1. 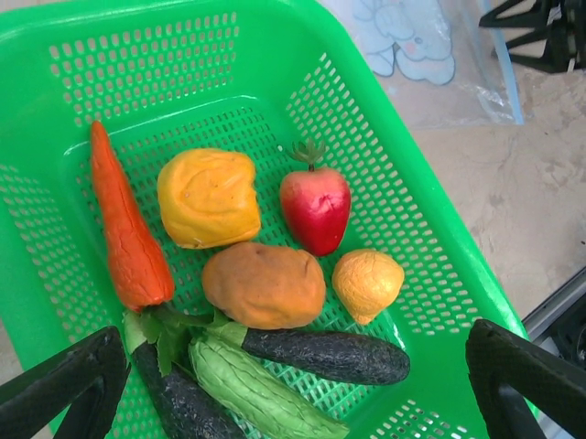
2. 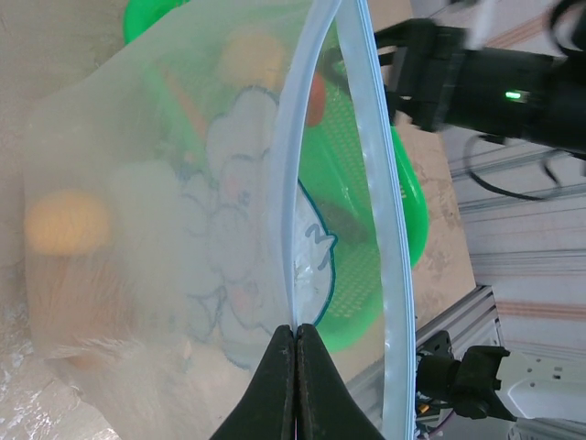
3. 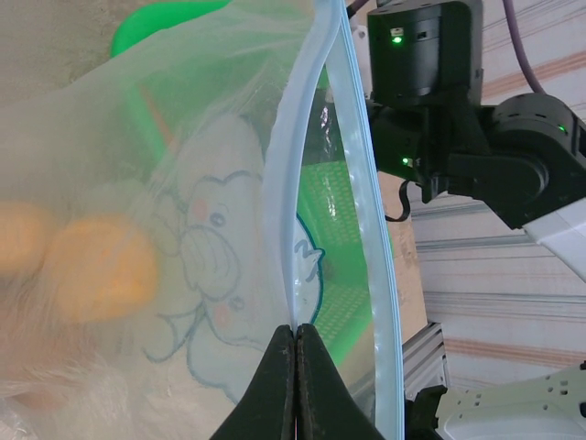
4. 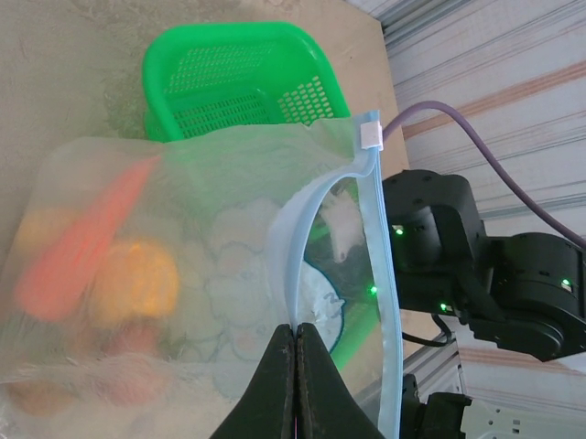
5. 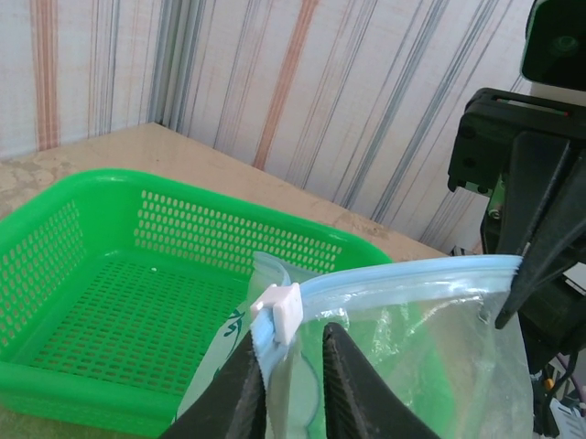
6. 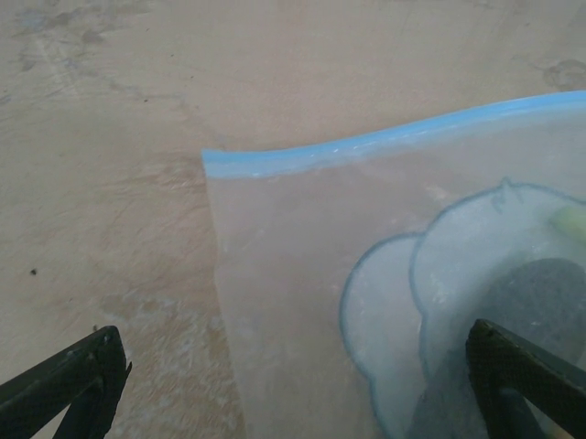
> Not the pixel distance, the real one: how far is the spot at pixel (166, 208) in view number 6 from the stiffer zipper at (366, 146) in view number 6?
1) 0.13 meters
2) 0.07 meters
1
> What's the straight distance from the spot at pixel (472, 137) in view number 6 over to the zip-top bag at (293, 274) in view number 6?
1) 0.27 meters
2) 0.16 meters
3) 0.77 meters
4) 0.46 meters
2
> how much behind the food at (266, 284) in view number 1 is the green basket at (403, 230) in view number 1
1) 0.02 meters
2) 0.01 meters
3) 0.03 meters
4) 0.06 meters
4
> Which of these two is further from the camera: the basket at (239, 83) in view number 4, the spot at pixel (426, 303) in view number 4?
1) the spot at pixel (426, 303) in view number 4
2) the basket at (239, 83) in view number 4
2
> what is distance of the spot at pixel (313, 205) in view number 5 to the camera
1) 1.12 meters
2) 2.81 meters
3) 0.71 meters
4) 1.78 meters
3
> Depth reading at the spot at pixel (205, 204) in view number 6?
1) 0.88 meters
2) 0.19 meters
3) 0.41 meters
2
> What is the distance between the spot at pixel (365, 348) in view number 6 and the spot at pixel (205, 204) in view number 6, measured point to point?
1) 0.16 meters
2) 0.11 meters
2
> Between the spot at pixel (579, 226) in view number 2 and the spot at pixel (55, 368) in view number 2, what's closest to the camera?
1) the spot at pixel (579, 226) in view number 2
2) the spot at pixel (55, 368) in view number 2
2
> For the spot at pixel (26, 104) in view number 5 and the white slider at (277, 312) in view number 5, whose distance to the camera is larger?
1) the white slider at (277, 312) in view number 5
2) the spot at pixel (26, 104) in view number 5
2
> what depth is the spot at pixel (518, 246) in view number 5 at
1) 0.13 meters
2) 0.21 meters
1
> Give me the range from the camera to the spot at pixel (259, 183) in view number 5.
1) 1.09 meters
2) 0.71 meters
2
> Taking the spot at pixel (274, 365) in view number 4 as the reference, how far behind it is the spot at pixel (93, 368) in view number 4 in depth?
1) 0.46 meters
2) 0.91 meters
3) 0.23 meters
3
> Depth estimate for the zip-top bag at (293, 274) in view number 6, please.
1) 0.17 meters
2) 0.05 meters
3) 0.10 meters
1
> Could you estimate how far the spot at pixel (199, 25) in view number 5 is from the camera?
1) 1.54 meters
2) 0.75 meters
2
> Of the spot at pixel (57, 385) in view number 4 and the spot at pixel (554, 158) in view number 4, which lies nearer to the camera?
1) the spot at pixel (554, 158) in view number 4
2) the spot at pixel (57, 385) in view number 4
2
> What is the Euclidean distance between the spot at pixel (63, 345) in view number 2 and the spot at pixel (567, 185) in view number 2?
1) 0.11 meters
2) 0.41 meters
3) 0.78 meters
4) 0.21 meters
3
